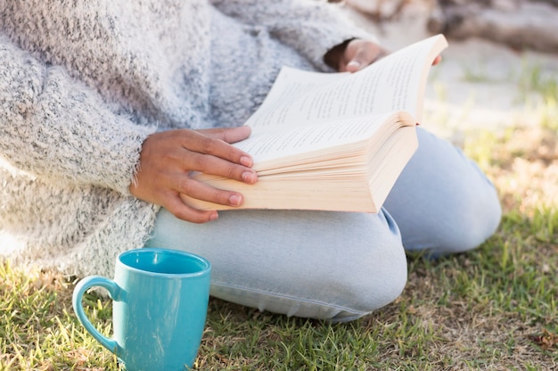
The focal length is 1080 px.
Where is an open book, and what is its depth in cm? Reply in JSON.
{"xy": [334, 135], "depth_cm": 97.3}
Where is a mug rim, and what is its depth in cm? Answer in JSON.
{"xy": [167, 252], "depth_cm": 96.5}
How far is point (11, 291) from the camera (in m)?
1.108
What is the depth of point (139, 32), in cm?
108.3
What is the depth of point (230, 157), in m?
0.985
